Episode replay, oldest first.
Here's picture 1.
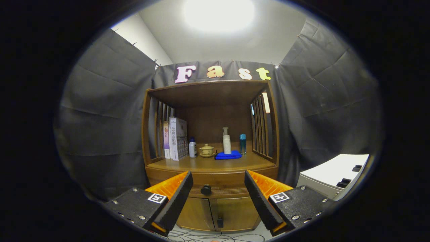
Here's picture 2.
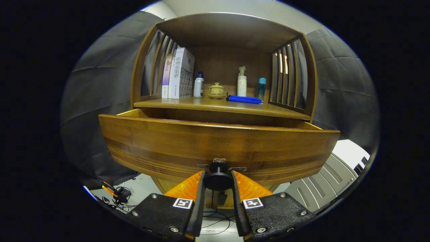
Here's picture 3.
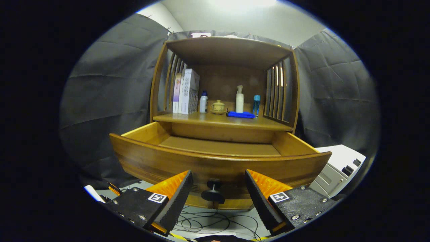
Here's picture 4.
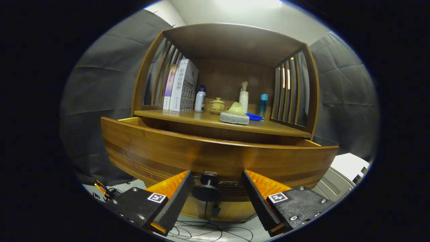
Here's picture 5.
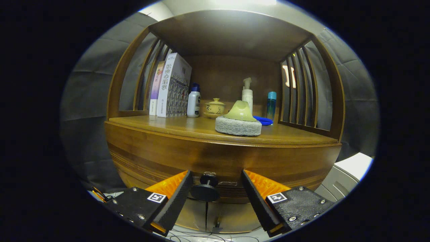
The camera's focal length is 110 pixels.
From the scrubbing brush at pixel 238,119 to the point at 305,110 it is 27 centimeters.
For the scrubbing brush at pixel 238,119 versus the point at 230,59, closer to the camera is the scrubbing brush at pixel 238,119.
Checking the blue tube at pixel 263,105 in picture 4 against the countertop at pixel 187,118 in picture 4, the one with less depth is the countertop.
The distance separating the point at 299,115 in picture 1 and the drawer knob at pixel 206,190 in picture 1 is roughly 119 centimeters.
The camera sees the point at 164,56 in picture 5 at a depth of 32 centimeters.
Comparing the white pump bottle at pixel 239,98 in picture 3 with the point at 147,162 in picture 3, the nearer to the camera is the point at 147,162 in picture 3.
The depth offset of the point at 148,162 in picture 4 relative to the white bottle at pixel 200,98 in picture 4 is -30 centimeters.
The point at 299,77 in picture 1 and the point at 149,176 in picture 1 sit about 156 centimeters from each other.
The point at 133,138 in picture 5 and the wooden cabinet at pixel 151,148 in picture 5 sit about 5 centimeters from each other.
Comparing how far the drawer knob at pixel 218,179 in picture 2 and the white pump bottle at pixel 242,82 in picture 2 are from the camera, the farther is the white pump bottle.
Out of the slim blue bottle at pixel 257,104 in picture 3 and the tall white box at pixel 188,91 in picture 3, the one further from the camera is the slim blue bottle.
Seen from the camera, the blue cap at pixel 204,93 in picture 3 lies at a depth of 55 centimeters.
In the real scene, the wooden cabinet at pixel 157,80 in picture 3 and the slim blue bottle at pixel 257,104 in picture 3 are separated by 51 centimeters, point to point.
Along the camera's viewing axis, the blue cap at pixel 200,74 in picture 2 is 42 centimeters out.
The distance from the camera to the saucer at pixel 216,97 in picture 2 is 46 centimeters.
